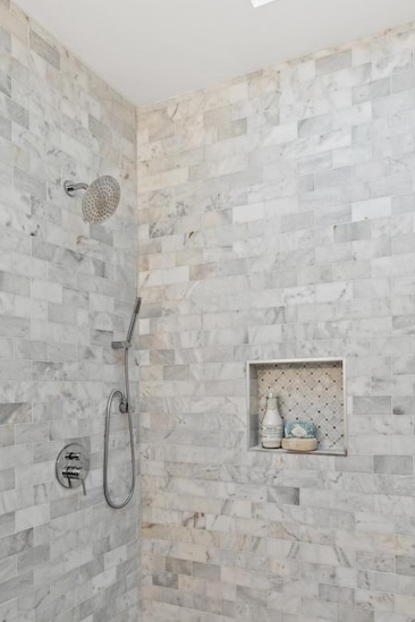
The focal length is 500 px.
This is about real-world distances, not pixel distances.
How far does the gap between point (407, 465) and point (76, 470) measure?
53.3 inches

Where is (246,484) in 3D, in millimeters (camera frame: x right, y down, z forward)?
(179, 798, 2165)

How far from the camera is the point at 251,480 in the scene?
2.16m

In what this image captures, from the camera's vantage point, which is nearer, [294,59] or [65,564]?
[65,564]

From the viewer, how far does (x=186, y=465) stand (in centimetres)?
233

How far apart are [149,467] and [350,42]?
2.10 meters

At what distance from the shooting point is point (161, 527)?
2.35 metres

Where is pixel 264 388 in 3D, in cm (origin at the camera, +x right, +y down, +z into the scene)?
(28, 38, 234)

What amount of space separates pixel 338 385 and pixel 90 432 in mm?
1121

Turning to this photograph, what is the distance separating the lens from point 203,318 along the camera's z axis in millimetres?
2388

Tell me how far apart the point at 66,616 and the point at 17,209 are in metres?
1.63

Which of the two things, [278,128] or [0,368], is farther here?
[278,128]

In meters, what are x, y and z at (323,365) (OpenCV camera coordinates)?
(0.53, 0.25, 2.20)

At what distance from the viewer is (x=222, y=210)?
2417mm

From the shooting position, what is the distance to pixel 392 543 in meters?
1.82

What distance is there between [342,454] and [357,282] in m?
0.72

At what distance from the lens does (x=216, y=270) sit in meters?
2.39

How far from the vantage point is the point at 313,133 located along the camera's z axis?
2248mm

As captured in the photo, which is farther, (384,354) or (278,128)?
(278,128)

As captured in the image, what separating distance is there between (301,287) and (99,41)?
132 cm

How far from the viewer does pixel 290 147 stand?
90.2 inches
